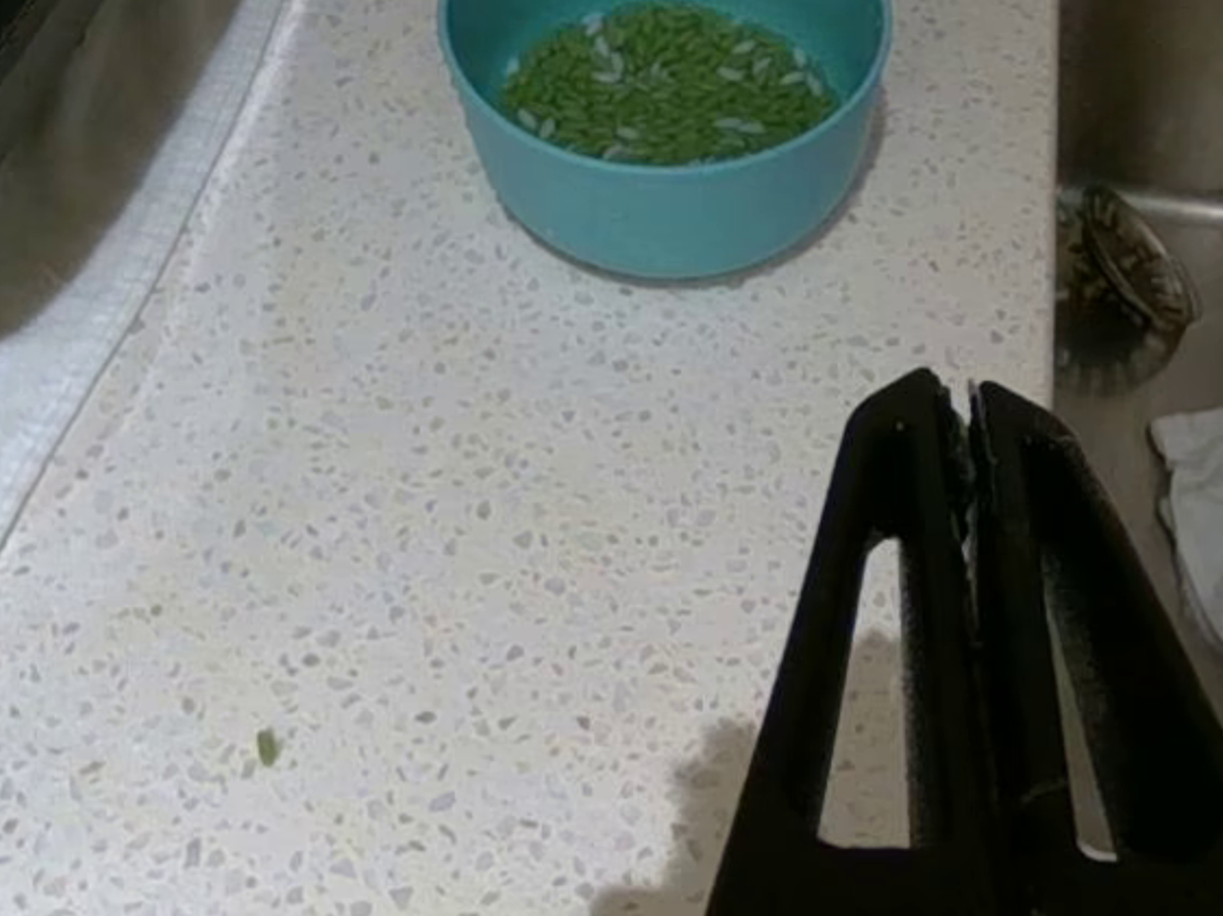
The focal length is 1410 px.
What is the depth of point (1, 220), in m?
0.33
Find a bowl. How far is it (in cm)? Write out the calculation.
Location: (664, 59)
Opposite edges: (453, 71), (880, 71)
Size in the image = 880 − 453 = 427 px
Physical size ≈ 10.6 cm
Depth = focal length × physical size / size in the image = 1410 × 10.6 / 427 = 35.0 cm
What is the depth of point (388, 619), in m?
0.30
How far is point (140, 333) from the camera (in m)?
0.33
